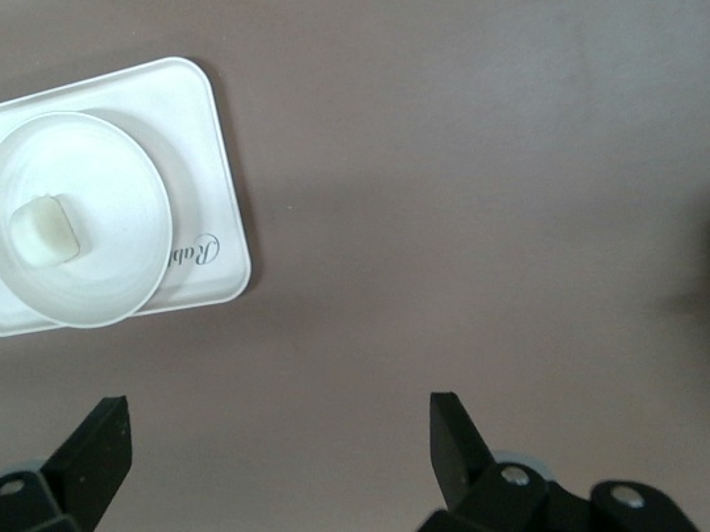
Question: how far up or down should you move the gripper, in its own frame, to line up on the tray @ (212, 163), in millimetres? Answer in JSON. Positive means up.
Answer: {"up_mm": 74}

Question: Lateral shift needed to align the end effector with the tray @ (212, 163), in millimetres? Answer in JSON. Use signs: + is right.
Answer: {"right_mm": -75}

Question: Along the gripper's pointing direction, would the tray @ (212, 163) lie beyond a 170 mm advance? Answer in JSON.
Answer: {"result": true}

